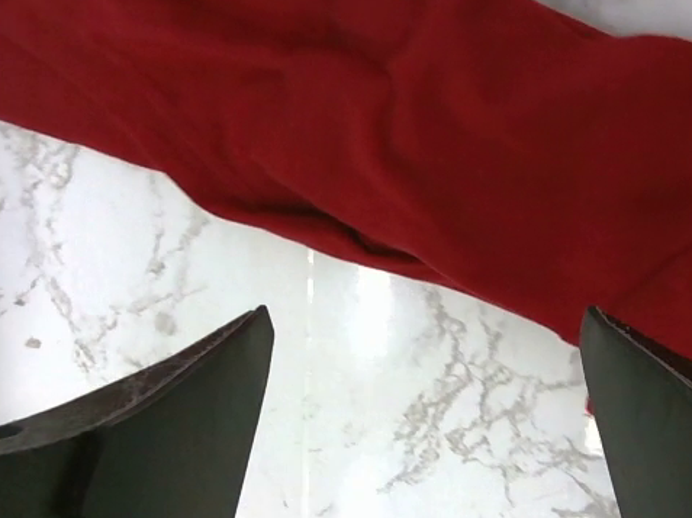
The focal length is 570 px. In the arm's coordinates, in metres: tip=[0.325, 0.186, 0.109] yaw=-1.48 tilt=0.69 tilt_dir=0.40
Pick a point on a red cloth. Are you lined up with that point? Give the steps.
Red cloth: pixel (367, 100)
Going straight down, the gripper lands at: (465, 270)
Gap right in the picture ≈ -0.034 m
Gap up in the picture ≈ 0.060 m
Picture right, in the arm's axes = (cos(yaw), sin(yaw)) = (cos(-1.48), sin(-1.48)) = (0.091, -0.996)
Picture up, in the arm's axes = (-sin(yaw), cos(yaw)) = (0.996, 0.091)
Move = gap right * picture right + gap up * picture up = -0.034 * (0.091, -0.996) + 0.060 * (0.996, 0.091) = (0.057, 0.039) m
Target = tip + move = (0.325, 0.186) + (0.057, 0.039) = (0.382, 0.225) m
Length of the move = sqrt(0.057^2 + 0.039^2) = 0.069 m
Lined up (within 0.02 m)? 0.069 >= 0.02, so no
